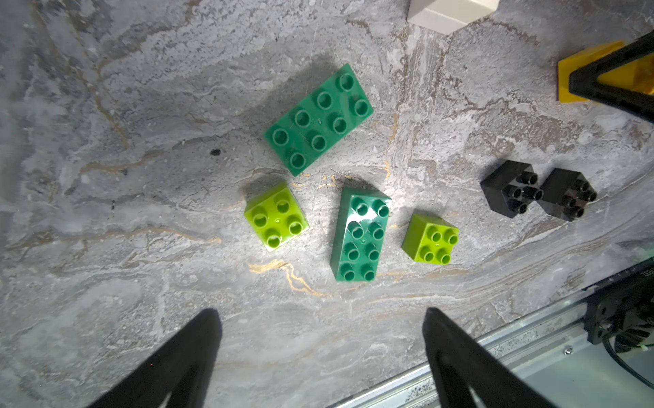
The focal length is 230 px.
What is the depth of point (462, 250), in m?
0.21
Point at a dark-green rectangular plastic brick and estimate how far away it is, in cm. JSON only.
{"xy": [335, 109], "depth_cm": 13.4}
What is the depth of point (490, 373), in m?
0.06
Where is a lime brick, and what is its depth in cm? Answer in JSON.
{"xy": [273, 213], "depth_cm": 14.2}
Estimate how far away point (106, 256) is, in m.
0.15
